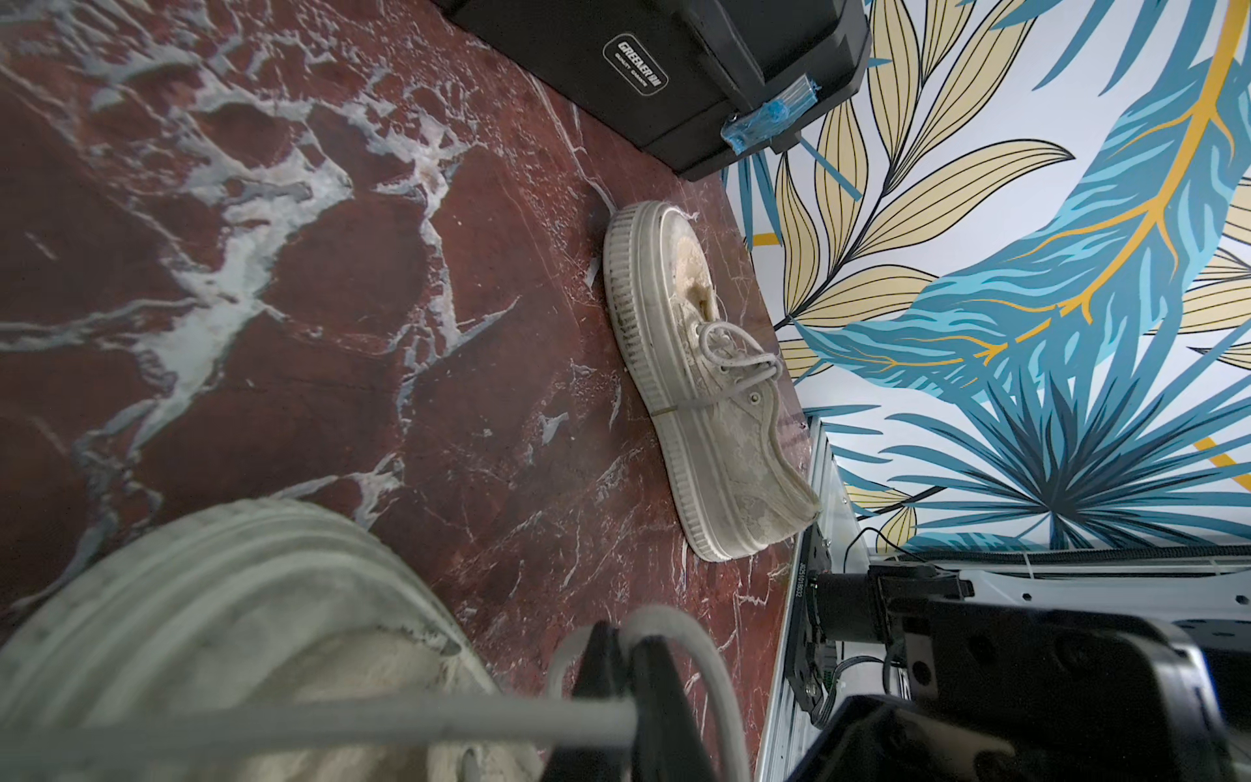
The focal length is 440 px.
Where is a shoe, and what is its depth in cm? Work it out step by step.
Position in the image: (705, 376)
Opposite edges: (646, 202), (768, 544)
Size in pixels = √((768 − 646)² + (544 − 202)²) = 363 px
Physical size ≈ 23.5 cm
Distance from the camera = focal length × physical size / size in pixels = 440 × 23.5 / 363 = 28.5 cm
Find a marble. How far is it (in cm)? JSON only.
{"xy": [310, 204], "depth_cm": 16.0}
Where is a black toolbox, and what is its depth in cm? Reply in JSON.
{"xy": [666, 66], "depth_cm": 29.0}
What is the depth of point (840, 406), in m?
0.708
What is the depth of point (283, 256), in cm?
15.0
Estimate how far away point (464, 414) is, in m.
0.194
